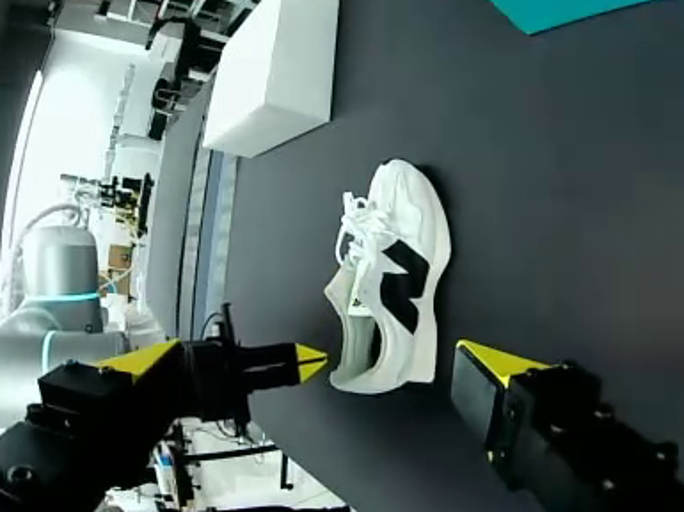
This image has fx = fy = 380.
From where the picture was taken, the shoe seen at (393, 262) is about forty-two centimetres away.
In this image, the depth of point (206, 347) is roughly thirty centimetres.
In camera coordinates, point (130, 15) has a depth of three hundred forty-five centimetres.
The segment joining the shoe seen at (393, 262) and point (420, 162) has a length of sixteen centimetres.
